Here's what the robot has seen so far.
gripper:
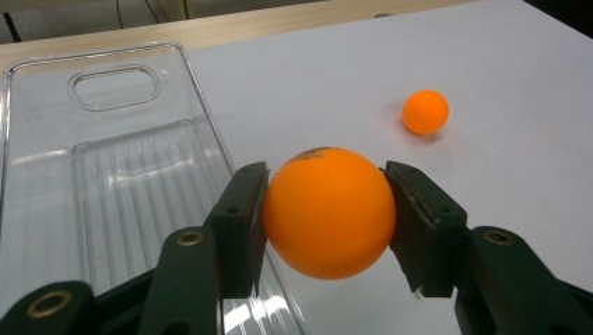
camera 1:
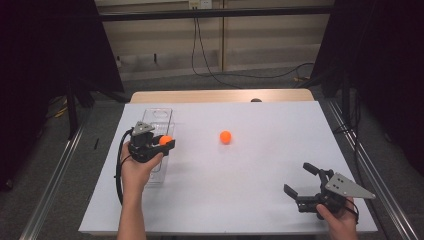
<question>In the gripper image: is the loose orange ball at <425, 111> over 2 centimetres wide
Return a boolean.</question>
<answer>true</answer>
